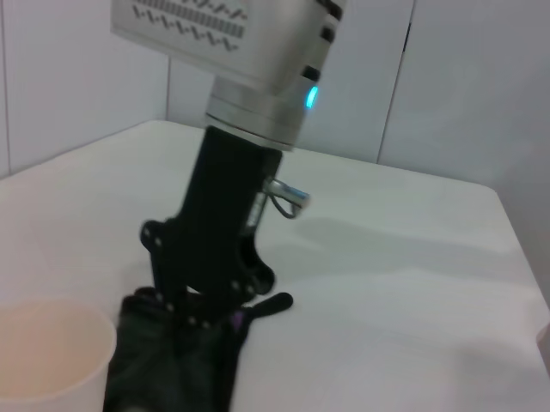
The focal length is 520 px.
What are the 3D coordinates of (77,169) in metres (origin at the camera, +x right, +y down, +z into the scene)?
(-0.242, -0.050, 0.666)

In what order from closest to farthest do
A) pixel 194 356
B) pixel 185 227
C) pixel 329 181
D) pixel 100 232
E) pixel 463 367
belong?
pixel 185 227 → pixel 194 356 → pixel 463 367 → pixel 100 232 → pixel 329 181

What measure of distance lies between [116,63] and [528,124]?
0.628 meters

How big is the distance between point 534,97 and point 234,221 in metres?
0.669

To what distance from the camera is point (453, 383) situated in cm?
38.4

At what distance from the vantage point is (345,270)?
0.520 m

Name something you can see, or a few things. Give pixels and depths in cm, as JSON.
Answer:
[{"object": "rag", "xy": [172, 370], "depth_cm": 34.5}]

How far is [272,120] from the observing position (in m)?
0.280

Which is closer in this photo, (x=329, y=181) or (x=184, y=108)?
(x=329, y=181)

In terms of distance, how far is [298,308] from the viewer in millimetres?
445

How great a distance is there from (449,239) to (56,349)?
48.3 cm

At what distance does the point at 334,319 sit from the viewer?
0.437 meters

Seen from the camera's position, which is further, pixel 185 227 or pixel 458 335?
pixel 458 335

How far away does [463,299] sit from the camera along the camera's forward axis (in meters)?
0.500

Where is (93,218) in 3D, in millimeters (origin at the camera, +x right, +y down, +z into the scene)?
(-183, 10, 547)

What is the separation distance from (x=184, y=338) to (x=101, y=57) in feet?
1.691

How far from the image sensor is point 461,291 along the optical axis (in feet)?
1.686

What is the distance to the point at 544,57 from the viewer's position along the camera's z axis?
30.34 inches
